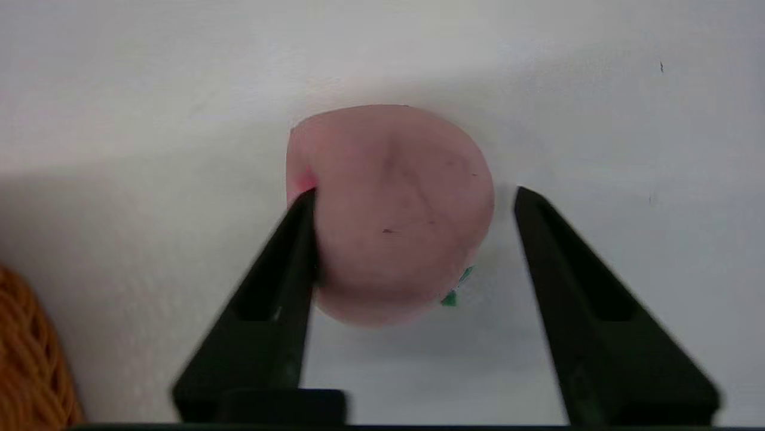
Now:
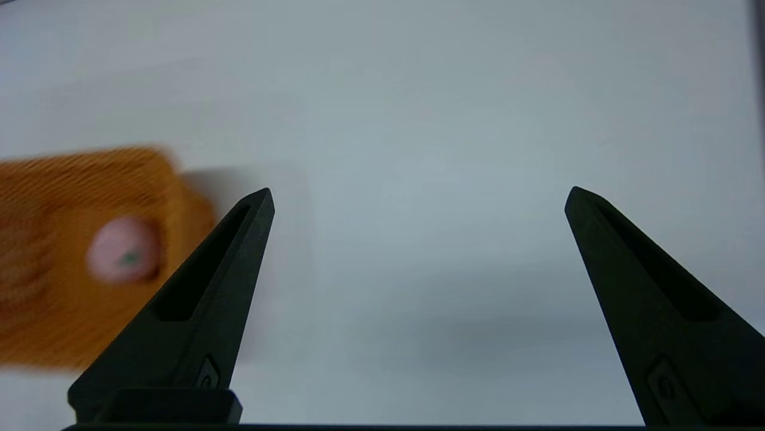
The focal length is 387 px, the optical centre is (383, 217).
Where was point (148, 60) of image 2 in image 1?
out of view
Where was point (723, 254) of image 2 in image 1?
out of view
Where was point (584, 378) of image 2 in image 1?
out of view
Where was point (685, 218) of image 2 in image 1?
out of view
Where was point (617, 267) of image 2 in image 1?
on the gripper
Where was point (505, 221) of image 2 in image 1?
[719, 216]
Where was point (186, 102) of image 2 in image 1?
out of view
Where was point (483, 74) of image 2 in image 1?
out of view
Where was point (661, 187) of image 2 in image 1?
out of view
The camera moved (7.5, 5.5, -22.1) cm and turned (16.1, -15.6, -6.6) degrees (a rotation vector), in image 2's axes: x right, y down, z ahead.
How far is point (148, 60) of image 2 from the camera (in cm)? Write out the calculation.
Match in image 1: out of view, so can't triangulate
Depth ≈ 45.1 cm
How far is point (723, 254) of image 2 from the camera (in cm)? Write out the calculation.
Match in image 1: out of view, so can't triangulate
Depth ≈ 29.1 cm
